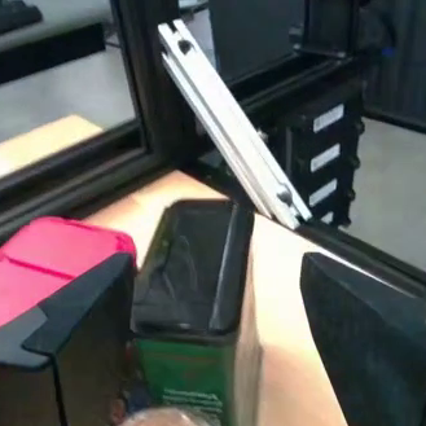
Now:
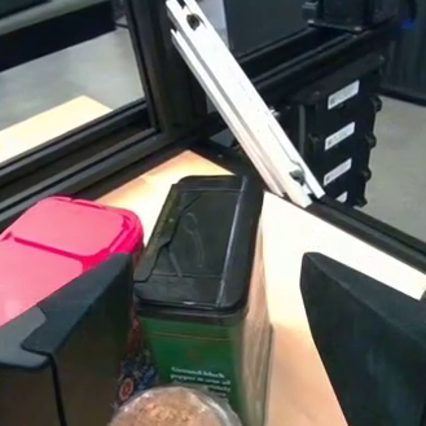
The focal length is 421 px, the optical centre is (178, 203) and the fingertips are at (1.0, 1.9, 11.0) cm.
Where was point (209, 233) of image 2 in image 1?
[201, 257]
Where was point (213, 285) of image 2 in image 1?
[205, 308]
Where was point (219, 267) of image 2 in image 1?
[212, 290]
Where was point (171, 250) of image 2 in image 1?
[165, 273]
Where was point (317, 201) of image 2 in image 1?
[305, 223]
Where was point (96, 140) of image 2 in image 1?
[87, 159]
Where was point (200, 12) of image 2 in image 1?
[190, 37]
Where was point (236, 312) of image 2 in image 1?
[228, 335]
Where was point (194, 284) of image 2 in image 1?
[187, 307]
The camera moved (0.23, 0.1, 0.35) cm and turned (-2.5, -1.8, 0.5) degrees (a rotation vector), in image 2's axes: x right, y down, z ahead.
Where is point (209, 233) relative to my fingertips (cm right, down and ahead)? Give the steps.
In image 1: (201, 257)
Lens distortion: small
With the camera's turn undone = (201, 257) rotated by (2.5, 1.8, -0.5) degrees = (215, 238)
Parallax in x = 215 − 209 = 6 px, too small to triangulate
Estimated depth ≈ 12.2 cm
Right of the camera = (x − centre x) × depth ÷ focal length = (209 − 178) × 12.2 ÷ 421 = 0.9 cm
Down from the camera = (y − centre y) × depth ÷ focal length = (233 − 203) × 12.2 ÷ 421 = 0.9 cm
From the fingertips = (right, down, depth) − fingertips = (0.9, 0.9, 12.2) − (1.0, 1.9, 11.0) = (-0.1, -1.0, 1.2) cm
Between the fingers? no
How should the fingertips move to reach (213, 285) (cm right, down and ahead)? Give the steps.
In image 1: (205, 308)
Lens distortion: small
With the camera's turn undone = (205, 308) rotated by (2.5, 1.8, -0.5) degrees = (219, 289)
Parallax in x = 219 − 213 = 6 px, too small to triangulate
Estimated depth ≈ 10.7 cm
Right of the camera = (x − centre x) × depth ÷ focal length = (213 − 178) × 10.7 ÷ 421 = 0.9 cm
Down from the camera = (y − centre y) × depth ÷ focal length = (285 − 203) × 10.7 ÷ 421 = 2.1 cm
From the fingertips = (right, down, depth) − fingertips = (0.9, 2.1, 10.7) − (1.0, 1.9, 11.0) = (-0.1, 0.2, -0.3) cm
Between the fingers? yes
